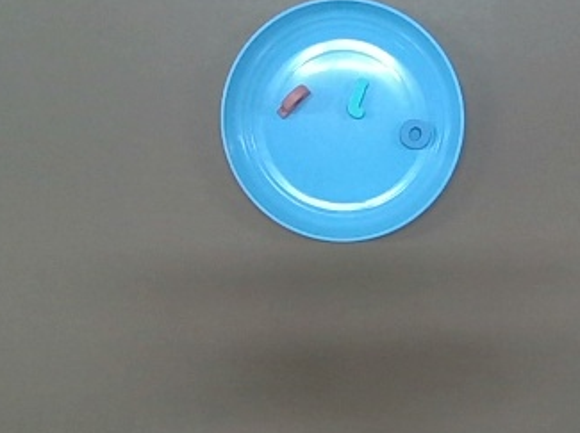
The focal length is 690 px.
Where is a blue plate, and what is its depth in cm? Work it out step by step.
Position in the image: (343, 106)
Opposite edges: (222, 120), (463, 120)
Size in pixels = 463 - 222 = 241 px
Actual size ≈ 19.6 cm
Distance = focal length * actual size / size in pixels = 690 * 19.6 / 241 = 56.1 cm
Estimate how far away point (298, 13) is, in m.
0.552
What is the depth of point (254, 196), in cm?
57.6
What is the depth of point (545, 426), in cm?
63.5
